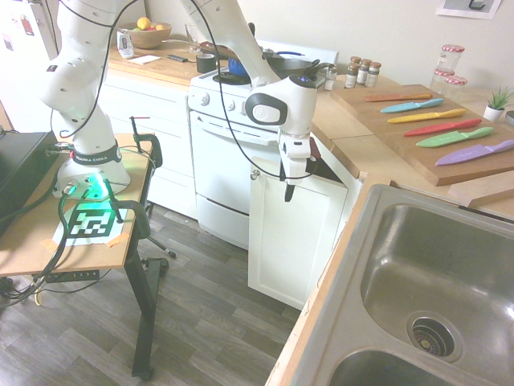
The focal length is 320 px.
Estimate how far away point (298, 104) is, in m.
0.765
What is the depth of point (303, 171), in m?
0.826
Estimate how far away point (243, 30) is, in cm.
73.4
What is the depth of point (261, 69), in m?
0.842
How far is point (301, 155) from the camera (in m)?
0.805
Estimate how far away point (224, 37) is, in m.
0.704
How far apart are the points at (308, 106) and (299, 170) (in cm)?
16.0
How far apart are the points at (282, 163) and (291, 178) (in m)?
0.148
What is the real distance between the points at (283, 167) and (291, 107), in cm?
24.5
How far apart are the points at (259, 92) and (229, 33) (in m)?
0.145
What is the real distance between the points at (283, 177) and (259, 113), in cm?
27.8
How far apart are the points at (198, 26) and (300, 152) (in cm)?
36.9
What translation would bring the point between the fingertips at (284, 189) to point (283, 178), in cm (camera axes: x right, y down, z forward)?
-0.3, -3.4, 2.4
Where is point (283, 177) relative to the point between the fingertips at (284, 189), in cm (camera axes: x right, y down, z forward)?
-0.1, -3.9, 2.0
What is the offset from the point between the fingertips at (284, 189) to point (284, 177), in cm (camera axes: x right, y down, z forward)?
0.2, -3.9, 2.1
